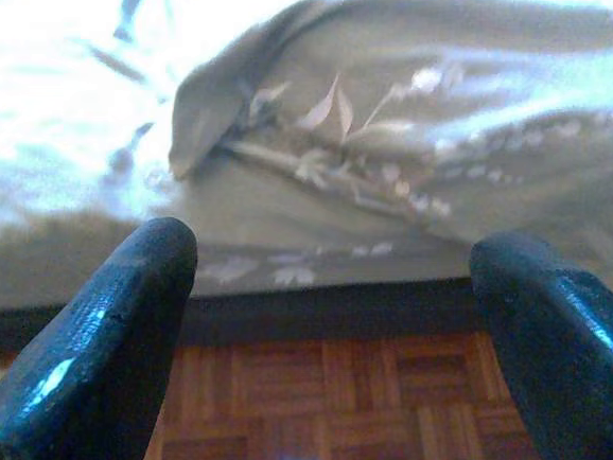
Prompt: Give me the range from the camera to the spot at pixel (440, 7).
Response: 26.8 cm

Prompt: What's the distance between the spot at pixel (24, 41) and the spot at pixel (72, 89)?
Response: 7.2 cm

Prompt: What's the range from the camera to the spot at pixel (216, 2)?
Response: 42.7 cm

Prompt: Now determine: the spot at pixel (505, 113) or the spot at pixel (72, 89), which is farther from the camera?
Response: the spot at pixel (72, 89)

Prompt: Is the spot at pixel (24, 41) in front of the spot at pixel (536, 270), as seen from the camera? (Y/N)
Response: N

